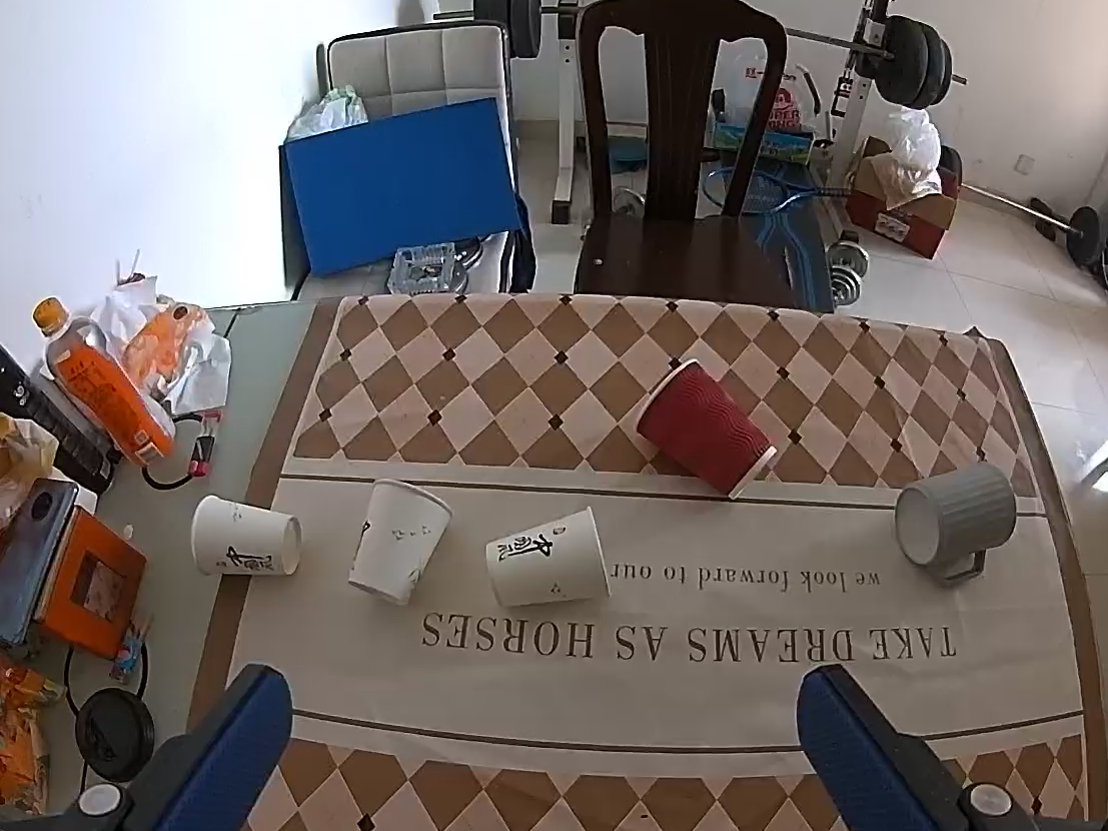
> If you cut the photo vertically between the orange bottle @ <94, 376> and the red cup @ <695, 422>, would the red cup @ <695, 422> be on the left-hand piece? Answer in JSON.
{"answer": "no"}
> After a quarter turn clockwise, is the red cup @ <695, 422> below or above the orange bottle @ <94, 376>? Answer in JSON.
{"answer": "below"}
> Turn the image a quarter turn counterclockwise. Which of the white paper cup @ <405, 521> or the orange bottle @ <94, 376> would then be further left? Answer in JSON.
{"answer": "the orange bottle"}
